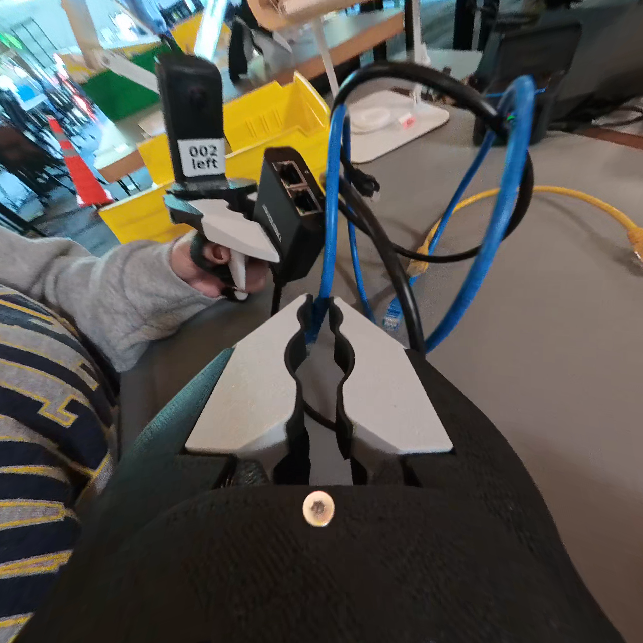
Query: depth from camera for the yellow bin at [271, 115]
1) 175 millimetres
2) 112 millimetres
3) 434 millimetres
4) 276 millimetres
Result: 3) 434 millimetres
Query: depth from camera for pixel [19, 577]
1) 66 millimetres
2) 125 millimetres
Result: 2) 125 millimetres
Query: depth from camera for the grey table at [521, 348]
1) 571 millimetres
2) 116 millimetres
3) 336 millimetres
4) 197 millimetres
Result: 4) 197 millimetres
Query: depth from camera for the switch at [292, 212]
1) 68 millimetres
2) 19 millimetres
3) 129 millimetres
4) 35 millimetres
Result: 3) 129 millimetres
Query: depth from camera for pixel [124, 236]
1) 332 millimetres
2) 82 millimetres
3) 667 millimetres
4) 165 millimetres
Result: 1) 332 millimetres
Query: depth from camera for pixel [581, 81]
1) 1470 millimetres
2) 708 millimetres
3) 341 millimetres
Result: 3) 341 millimetres
